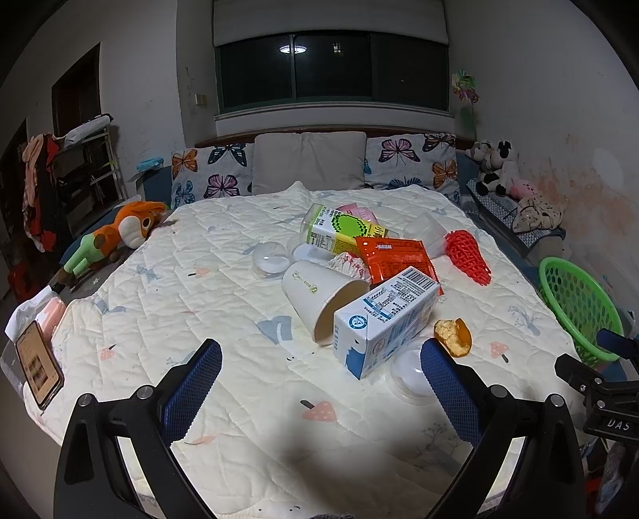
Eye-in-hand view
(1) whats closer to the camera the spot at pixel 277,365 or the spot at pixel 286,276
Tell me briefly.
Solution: The spot at pixel 277,365 is closer.
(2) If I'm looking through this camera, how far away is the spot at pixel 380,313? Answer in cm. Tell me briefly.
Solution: 20.1 centimetres or so.
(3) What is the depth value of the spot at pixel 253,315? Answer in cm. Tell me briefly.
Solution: About 29.4 centimetres.
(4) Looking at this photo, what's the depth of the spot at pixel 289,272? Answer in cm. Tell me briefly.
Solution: About 27.7 centimetres from the camera.
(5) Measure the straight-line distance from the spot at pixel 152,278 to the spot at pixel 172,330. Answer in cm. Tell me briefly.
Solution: About 15.8 centimetres apart.
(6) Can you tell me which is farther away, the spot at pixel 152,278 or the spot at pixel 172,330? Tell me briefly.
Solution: The spot at pixel 152,278 is farther.
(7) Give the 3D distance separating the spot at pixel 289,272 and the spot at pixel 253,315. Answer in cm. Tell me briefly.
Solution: About 7.4 centimetres, straight-line.
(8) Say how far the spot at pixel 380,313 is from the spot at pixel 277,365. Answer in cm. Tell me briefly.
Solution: Somewhere around 11.6 centimetres.
